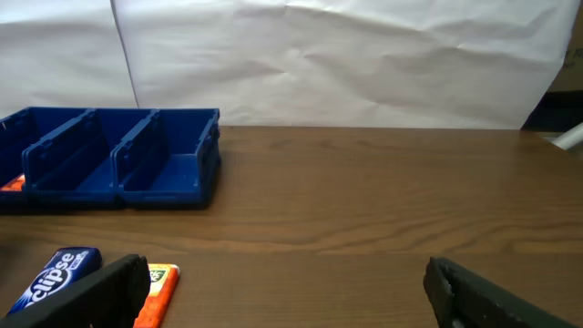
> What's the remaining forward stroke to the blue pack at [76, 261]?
0.123m ahead.
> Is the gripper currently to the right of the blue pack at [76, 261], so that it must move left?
yes
